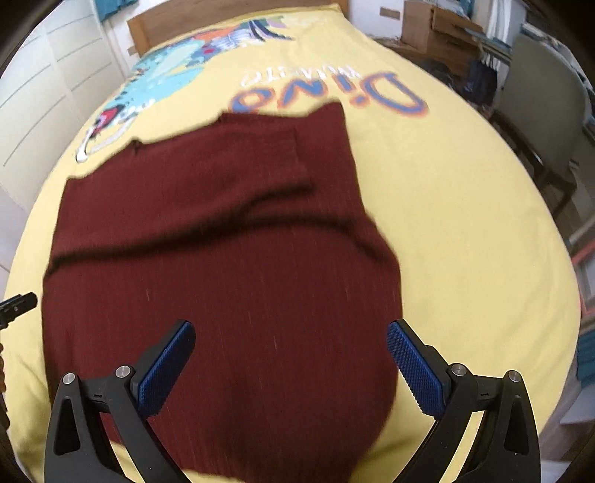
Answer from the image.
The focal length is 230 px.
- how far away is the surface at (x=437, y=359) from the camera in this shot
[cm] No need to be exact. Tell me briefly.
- 7 centimetres from the camera.
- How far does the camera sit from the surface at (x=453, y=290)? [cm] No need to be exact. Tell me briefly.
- The depth is 16 centimetres.
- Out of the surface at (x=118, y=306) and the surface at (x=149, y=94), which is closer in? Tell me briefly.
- The surface at (x=118, y=306), by the look of it.
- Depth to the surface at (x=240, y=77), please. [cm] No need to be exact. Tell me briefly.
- It's roughly 39 centimetres from the lens.
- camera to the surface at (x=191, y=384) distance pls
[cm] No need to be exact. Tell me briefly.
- It's 14 centimetres away.
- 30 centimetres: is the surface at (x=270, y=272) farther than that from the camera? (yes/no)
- no
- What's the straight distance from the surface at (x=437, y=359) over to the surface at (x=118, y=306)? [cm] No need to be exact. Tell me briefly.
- About 25 centimetres.
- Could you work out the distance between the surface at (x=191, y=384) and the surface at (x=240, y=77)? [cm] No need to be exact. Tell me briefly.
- Close to 55 centimetres.
